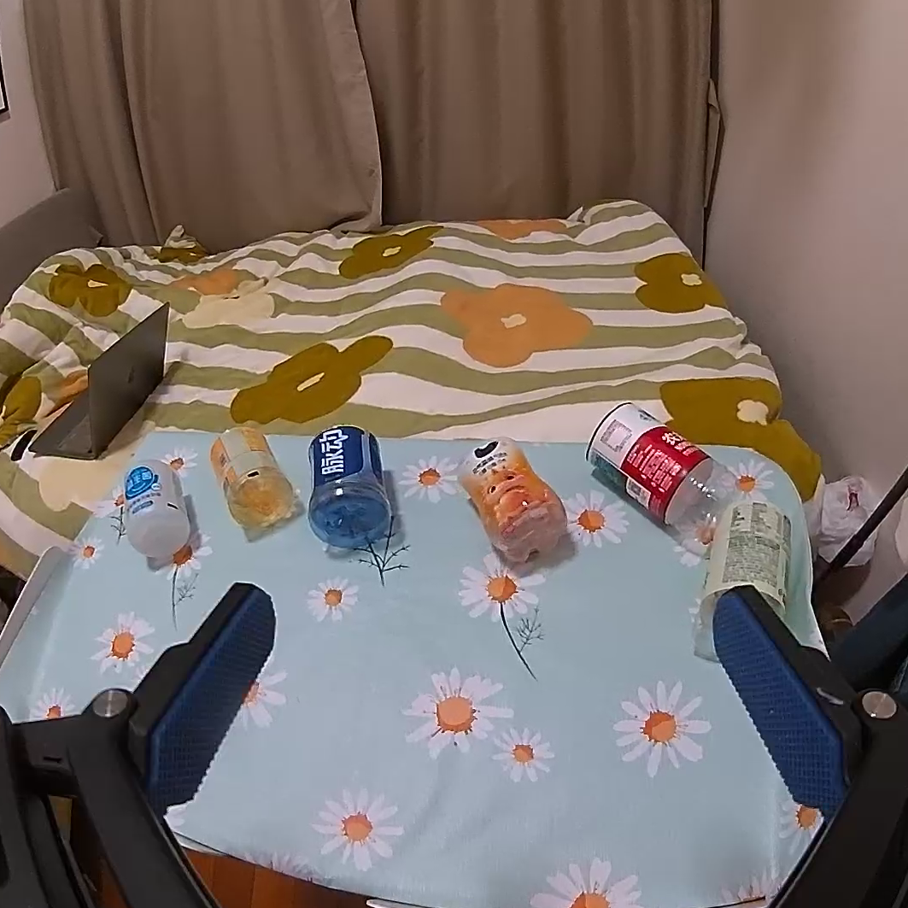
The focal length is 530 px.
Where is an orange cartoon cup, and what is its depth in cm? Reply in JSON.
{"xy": [523, 517], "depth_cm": 36.6}
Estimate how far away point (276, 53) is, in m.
1.091
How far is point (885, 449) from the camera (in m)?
0.669
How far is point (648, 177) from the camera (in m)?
1.420
